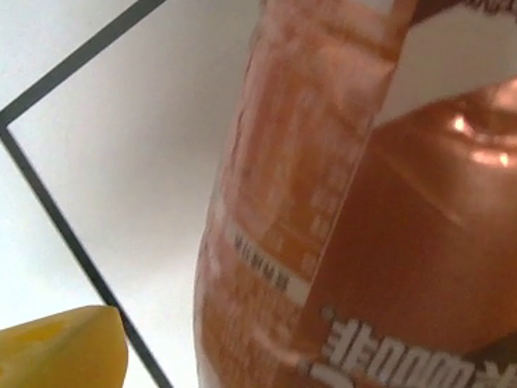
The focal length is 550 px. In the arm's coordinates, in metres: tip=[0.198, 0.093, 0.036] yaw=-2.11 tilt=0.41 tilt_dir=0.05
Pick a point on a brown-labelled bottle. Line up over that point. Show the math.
Brown-labelled bottle: at (442, 137)
Going straight down, the gripper lands at: (342, 332)
Offset right in the image ≈ 0.018 m
Offset up in the image ≈ 0.036 m
Image right, in the arm's axes = (cos(yaw), sin(yaw)) = (cos(-2.11), sin(-2.11)) = (-0.513, -0.858)
Image up, in the arm's axes = (-sin(yaw), cos(yaw)) = (0.858, -0.513)
Move = offset right * image right + offset up * image up = 0.018 * (-0.513, -0.858) + 0.036 * (0.858, -0.513) = (0.022, -0.034) m
New position = tip + move = (0.198, 0.093) + (0.022, -0.034) = (0.220, 0.059) m
Length of the move = sqrt(0.022^2 + (-0.034)^2) = 0.040 m
Lined up to begin with (within 0.02 m)? 0.040 >= 0.02, so no
